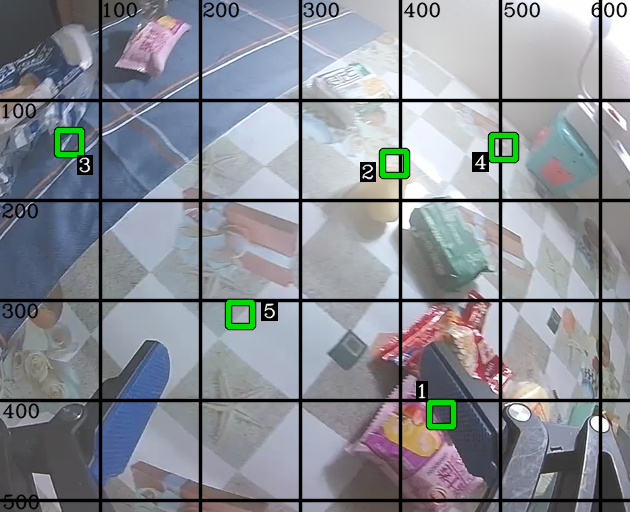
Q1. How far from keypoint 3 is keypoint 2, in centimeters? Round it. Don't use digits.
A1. Thirty centimetres.

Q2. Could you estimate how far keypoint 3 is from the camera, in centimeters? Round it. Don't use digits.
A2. Twenty-two centimetres.

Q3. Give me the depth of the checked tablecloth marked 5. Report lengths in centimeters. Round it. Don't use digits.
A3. Twenty-one centimetres.

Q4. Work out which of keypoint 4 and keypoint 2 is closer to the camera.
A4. Keypoint 2.

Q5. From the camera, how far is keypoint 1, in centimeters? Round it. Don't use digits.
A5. Nine centimetres.

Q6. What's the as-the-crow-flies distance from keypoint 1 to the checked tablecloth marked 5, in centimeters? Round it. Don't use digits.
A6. Fifteen centimetres.

